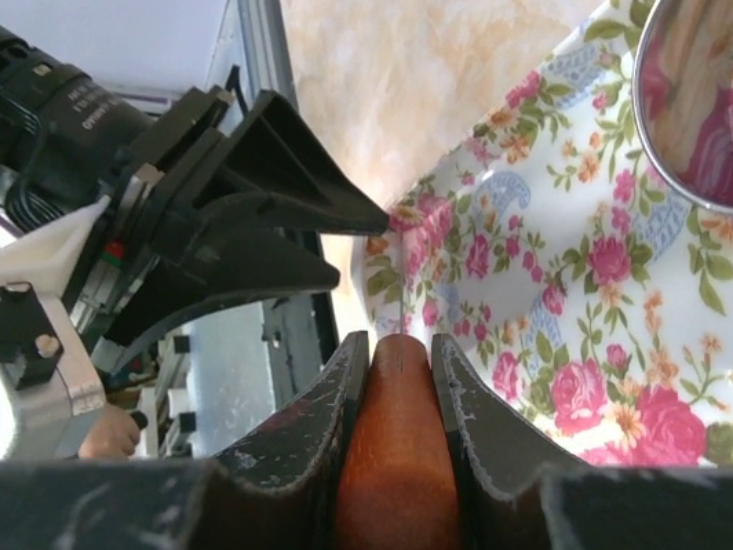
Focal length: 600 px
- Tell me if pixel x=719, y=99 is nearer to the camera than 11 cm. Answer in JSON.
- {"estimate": false}
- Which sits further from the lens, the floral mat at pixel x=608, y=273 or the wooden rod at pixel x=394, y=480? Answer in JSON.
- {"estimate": "floral mat"}
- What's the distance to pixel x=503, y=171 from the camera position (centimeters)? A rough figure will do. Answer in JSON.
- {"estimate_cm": 25}
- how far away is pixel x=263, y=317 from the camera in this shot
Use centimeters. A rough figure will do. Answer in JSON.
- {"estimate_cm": 57}
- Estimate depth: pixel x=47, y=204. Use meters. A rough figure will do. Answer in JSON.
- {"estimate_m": 0.22}
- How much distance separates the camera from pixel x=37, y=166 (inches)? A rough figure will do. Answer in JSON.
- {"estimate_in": 8}
